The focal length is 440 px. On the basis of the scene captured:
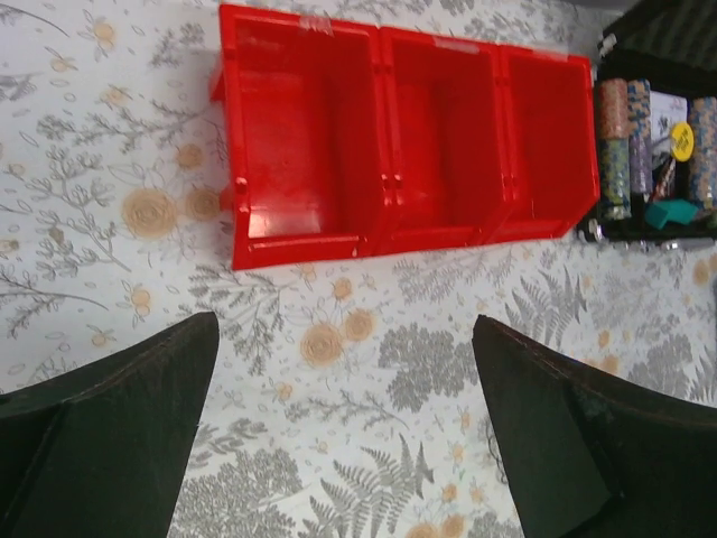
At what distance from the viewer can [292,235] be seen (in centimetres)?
33.6

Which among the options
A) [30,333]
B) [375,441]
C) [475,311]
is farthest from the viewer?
[475,311]

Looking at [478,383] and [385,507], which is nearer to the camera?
[385,507]

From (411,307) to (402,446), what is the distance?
13.9 centimetres

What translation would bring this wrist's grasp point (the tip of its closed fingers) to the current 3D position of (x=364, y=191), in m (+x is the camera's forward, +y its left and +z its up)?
(0.212, -0.014, 0.085)

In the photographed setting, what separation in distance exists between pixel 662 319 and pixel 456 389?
0.366m

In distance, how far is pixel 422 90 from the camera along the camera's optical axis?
441mm

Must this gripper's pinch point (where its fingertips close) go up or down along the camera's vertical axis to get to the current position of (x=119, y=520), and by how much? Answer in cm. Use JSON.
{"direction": "down", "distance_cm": 3.2}

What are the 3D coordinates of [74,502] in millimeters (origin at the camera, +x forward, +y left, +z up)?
(74, 47, -39)

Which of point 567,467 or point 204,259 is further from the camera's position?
point 204,259

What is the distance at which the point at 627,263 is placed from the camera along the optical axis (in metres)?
0.581

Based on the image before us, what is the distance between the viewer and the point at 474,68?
397mm

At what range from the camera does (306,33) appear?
0.317 metres

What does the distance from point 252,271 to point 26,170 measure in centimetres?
17.7

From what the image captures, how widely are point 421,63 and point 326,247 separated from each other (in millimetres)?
189

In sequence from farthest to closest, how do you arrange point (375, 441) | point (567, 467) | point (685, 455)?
point (375, 441)
point (567, 467)
point (685, 455)

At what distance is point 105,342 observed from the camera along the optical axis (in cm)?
33.0

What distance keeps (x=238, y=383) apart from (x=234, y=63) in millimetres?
247

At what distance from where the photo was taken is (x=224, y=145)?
1.195 ft

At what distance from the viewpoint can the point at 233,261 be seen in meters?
0.331

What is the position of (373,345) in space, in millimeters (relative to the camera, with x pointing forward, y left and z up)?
(423, -23, -70)

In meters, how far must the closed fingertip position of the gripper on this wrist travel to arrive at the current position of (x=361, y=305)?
0.269

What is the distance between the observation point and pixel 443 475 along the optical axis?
459 mm

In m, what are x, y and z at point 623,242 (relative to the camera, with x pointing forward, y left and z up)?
(0.526, -0.331, 0.037)

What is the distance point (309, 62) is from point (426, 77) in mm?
122

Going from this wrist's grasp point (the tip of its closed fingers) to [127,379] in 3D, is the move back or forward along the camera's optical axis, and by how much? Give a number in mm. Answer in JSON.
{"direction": "back", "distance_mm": 59}
